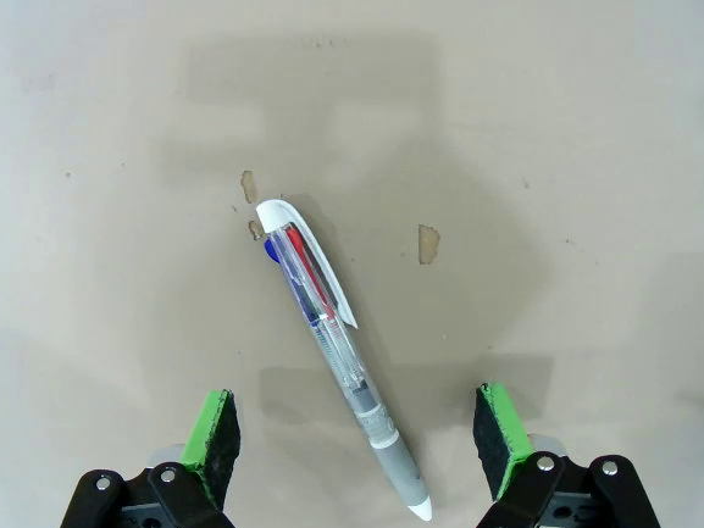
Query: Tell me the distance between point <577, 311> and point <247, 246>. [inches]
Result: 4.4 in
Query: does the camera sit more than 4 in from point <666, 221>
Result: Yes
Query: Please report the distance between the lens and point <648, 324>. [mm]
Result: 137 mm
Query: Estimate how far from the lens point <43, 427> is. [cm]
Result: 17.1 cm
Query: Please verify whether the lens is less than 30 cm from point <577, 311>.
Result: Yes
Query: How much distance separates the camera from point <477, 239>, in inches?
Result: 5.2 in
